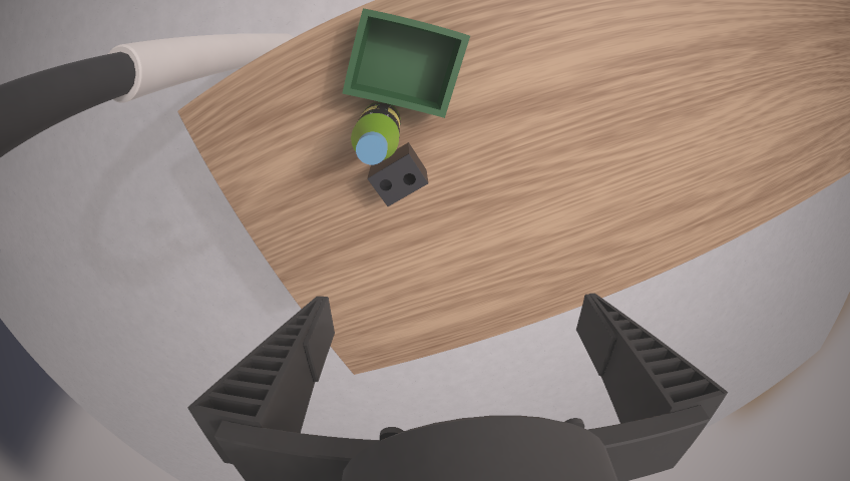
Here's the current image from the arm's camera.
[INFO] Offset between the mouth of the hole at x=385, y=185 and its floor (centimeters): 1.4
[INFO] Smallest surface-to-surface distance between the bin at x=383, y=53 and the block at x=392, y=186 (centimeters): 5.4
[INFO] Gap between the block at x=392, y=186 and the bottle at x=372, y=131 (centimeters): 1.9
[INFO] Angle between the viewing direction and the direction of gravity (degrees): 31
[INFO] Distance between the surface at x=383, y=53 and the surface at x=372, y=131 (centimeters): 13.7
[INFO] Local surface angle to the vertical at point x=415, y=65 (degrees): 90
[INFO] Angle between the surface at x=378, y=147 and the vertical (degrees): 90
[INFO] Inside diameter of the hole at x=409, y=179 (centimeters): 1.6
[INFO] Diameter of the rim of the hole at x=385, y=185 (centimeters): 1.5
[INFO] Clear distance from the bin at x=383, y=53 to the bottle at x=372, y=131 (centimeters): 0.8
